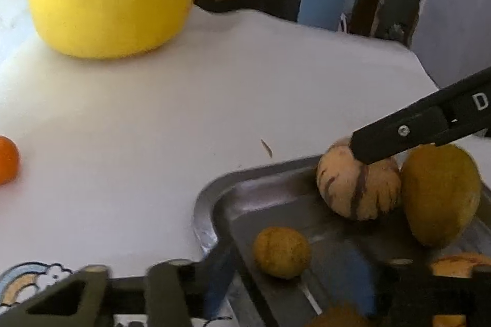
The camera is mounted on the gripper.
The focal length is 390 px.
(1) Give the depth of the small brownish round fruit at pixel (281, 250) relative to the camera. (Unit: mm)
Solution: 182 millimetres or so.
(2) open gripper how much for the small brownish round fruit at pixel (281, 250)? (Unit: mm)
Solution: I'd say 28 millimetres.
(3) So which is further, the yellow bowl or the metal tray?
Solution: The yellow bowl is further.
